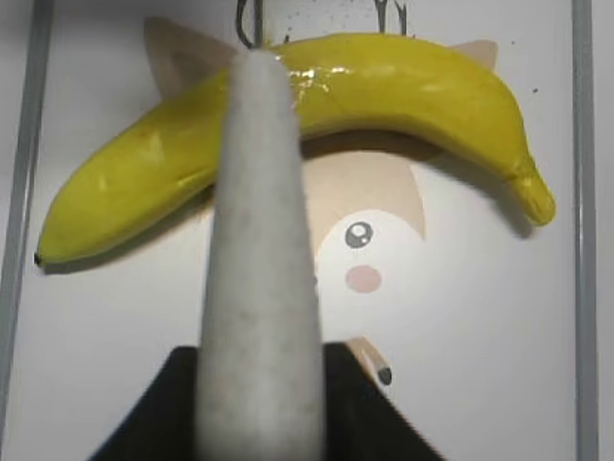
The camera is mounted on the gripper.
<question>Say the depth of the pale handle at pixel x=260, y=297.</question>
<answer>It's 9.7 centimetres away.</answer>
<question>I wonder if the spot at pixel x=325, y=107 is further away from the camera than the spot at pixel x=249, y=414.</question>
<answer>Yes</answer>
<question>How far are the spot at pixel x=200, y=405 and the pale handle at pixel x=260, y=297 from each other?</question>
<answer>1.6 centimetres or so.</answer>
